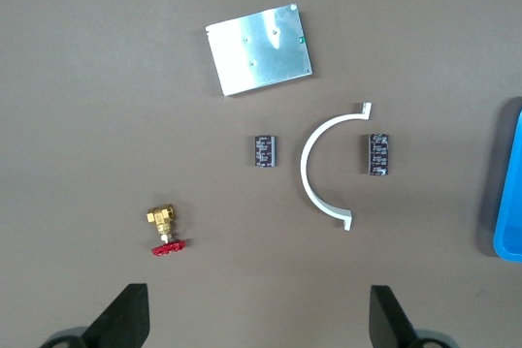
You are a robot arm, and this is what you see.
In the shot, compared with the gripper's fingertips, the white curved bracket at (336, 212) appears higher.
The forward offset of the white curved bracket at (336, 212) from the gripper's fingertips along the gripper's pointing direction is 16.5 inches.
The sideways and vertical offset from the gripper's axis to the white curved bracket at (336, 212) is 3.7 inches to the right and 2.0 inches down.
